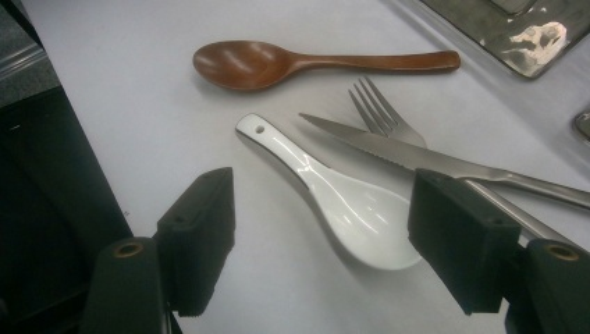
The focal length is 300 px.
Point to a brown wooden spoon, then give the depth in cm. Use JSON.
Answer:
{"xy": [278, 63], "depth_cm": 20.4}

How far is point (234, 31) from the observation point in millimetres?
234

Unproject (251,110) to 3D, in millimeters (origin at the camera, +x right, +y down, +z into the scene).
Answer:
(-30, -39, 208)

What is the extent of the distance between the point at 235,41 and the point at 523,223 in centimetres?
21.3

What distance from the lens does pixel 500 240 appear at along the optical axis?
0.218 ft

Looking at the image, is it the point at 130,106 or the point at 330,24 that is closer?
the point at 130,106

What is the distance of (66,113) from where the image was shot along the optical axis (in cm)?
22.6

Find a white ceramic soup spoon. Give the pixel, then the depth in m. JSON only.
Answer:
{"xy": [334, 194], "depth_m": 0.173}

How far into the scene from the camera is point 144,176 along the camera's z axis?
7.56 inches

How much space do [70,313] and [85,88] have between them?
0.507 ft

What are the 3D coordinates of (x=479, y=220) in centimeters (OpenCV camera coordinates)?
(4.2, 1.2, 6.9)

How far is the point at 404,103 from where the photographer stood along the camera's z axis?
0.675 feet

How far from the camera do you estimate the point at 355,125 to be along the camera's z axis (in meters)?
0.201

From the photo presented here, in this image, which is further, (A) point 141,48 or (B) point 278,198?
(A) point 141,48

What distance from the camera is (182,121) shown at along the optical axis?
0.206 meters

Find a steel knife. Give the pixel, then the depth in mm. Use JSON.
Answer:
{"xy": [418, 157], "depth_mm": 180}

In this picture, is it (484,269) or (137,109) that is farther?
(137,109)

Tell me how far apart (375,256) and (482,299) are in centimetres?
8.4

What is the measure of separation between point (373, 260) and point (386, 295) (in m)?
0.026

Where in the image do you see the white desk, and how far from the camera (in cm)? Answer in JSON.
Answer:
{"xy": [139, 125], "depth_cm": 20.6}

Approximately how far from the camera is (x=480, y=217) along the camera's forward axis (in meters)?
0.069
